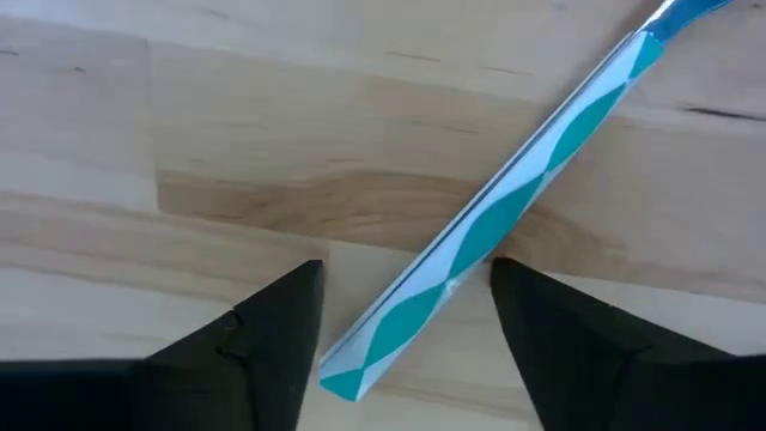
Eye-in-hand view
### Tell me how to nudge the arm so it's aiming right at the teal-and-white stick. Tell me briefly.
1.5 cm right and 2.5 cm up in the tool frame.

